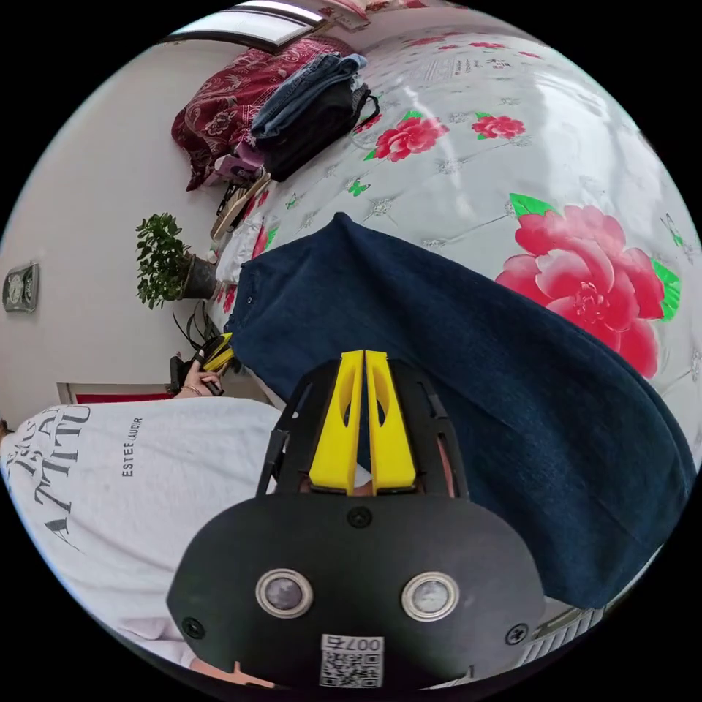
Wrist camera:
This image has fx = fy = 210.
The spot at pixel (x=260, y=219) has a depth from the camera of 53.1 centimetres.
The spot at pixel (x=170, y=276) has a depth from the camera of 64.1 centimetres.
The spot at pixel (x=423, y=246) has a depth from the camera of 20.4 centimetres.
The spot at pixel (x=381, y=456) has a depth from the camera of 6.5 centimetres.
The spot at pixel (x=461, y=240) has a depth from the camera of 17.6 centimetres.
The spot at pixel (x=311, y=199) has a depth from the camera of 37.1 centimetres.
